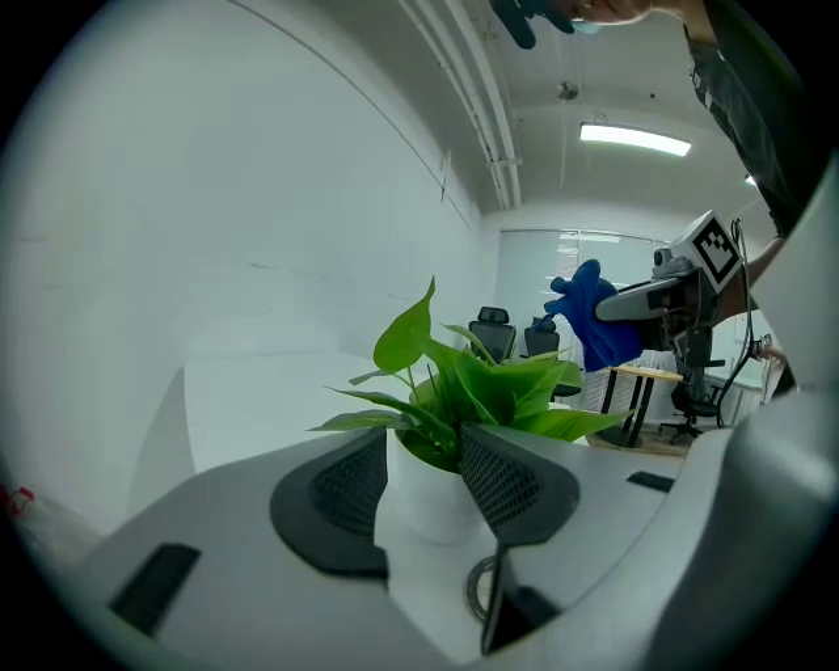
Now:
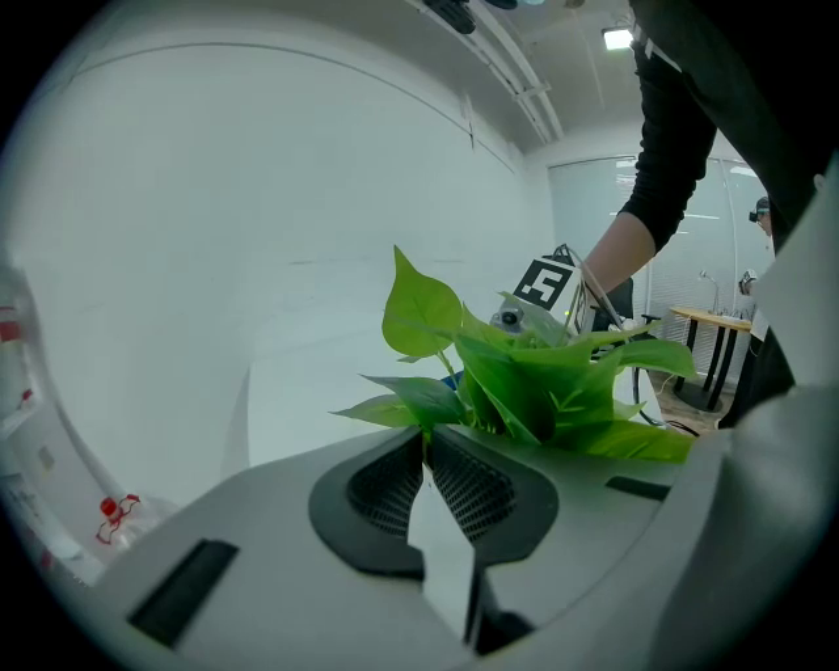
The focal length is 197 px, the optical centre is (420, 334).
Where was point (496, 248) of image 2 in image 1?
[443, 294]
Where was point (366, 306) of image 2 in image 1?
[315, 326]
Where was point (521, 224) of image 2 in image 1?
[468, 277]
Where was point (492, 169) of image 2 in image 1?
[453, 224]
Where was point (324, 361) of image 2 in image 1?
[267, 375]
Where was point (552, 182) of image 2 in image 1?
[502, 244]
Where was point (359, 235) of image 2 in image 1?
[324, 256]
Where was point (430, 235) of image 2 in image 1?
[388, 271]
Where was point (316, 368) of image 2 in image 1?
[259, 382]
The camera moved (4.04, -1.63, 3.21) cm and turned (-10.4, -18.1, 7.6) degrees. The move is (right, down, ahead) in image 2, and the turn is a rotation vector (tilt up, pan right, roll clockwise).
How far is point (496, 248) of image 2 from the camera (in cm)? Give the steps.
Same point in image 1: (443, 294)
Lens distortion: small
Without the rotation = (443, 294) rotated by (10.4, 18.1, -7.6) degrees = (505, 241)
Parallax in x = 505 − 496 = 9 px, too small to triangulate
Depth ≈ 139.7 cm
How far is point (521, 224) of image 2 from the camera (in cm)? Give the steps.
Same point in image 1: (468, 277)
Lens distortion: too large to triangulate
Depth ≈ 166.1 cm
